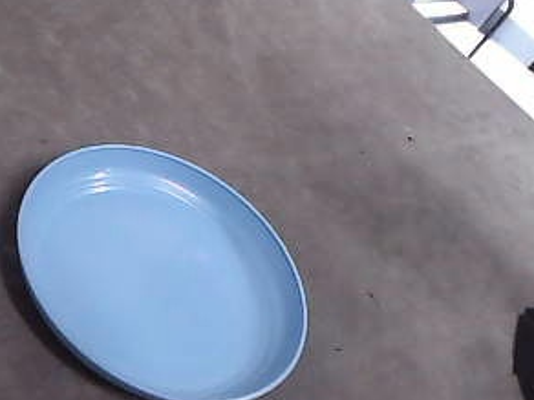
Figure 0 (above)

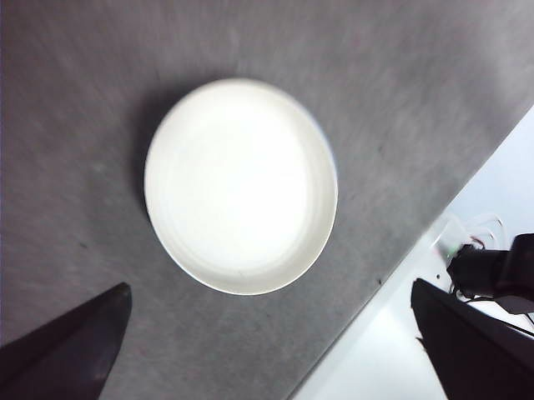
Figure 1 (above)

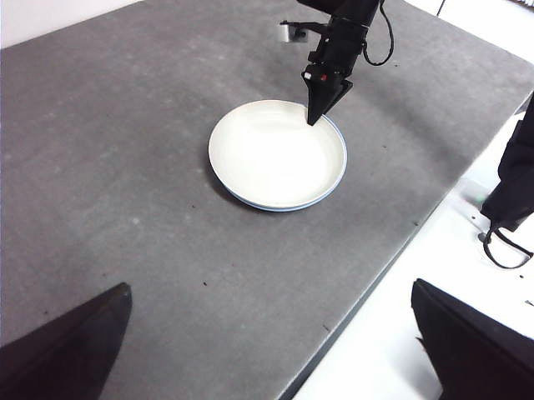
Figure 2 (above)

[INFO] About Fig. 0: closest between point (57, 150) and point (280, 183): point (57, 150)
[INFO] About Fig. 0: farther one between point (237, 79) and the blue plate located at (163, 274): point (237, 79)
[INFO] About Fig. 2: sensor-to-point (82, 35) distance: 770mm
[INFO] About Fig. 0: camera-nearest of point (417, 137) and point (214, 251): point (214, 251)
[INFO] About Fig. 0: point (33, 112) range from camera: 589mm
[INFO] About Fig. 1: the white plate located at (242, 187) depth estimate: 388mm
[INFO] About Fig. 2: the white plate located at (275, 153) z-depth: 610mm
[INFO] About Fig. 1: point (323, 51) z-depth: 445mm
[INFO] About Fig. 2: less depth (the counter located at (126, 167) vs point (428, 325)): point (428, 325)
